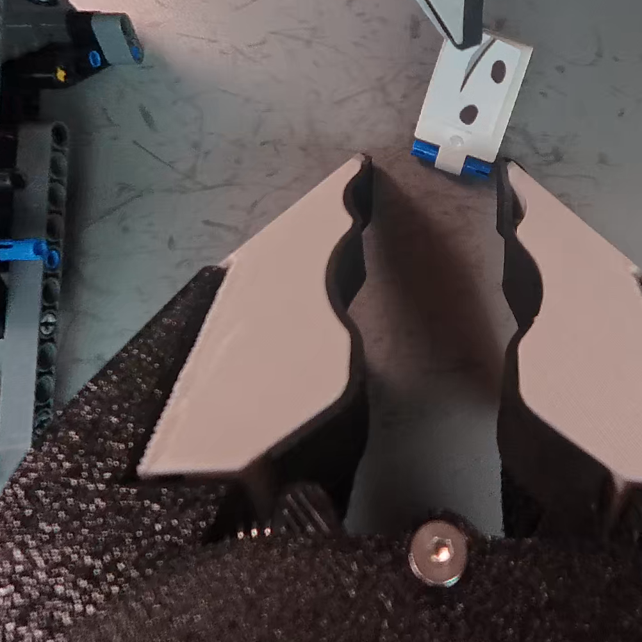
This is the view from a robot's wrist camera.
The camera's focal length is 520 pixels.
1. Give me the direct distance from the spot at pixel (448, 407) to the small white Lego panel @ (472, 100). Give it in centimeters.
Estimated: 8.4 centimeters.
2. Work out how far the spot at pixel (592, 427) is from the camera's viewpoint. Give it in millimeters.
Looks like 66 millimeters.
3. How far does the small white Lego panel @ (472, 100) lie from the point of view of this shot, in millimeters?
Roughly 127 millimeters from the viewpoint.
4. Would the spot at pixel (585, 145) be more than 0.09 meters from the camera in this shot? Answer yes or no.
Yes.
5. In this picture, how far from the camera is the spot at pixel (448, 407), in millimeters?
Estimated at 143 millimeters.
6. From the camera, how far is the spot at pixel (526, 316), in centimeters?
9.9 centimeters or so.
